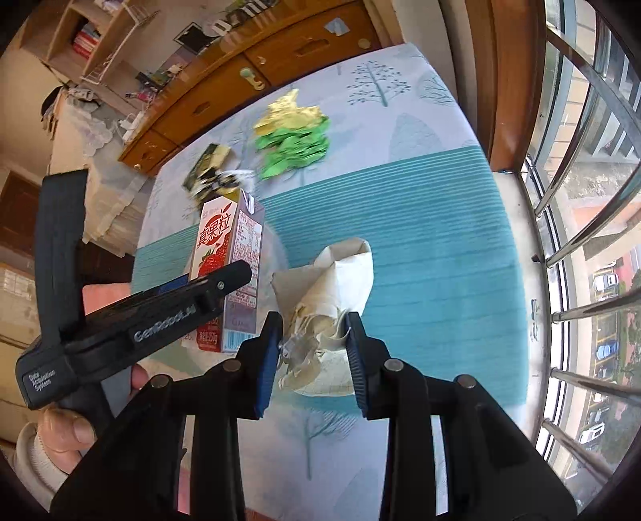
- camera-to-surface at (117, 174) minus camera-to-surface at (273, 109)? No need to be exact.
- 67 centimeters
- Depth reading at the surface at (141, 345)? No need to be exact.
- 9 centimeters
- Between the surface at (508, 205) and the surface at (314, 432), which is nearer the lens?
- The surface at (314, 432)
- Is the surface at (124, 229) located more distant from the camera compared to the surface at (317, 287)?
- Yes
